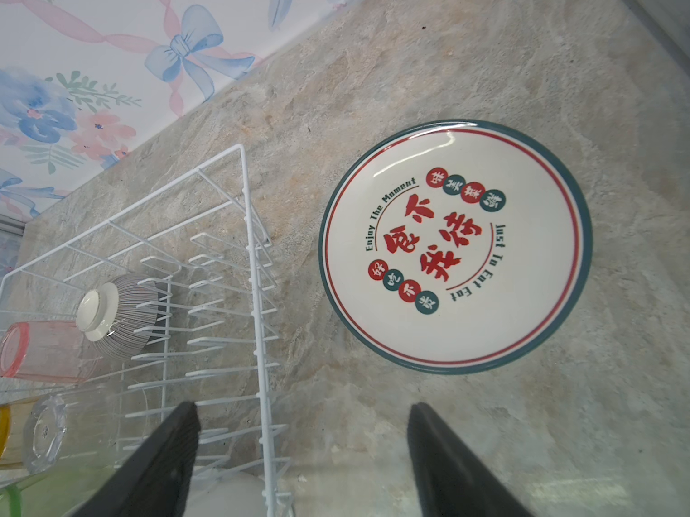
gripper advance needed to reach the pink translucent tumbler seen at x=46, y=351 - 0.228 meters
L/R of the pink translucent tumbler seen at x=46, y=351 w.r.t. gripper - Left
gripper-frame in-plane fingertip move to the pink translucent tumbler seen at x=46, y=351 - 0.319 meters to the left, 0.198 meters down
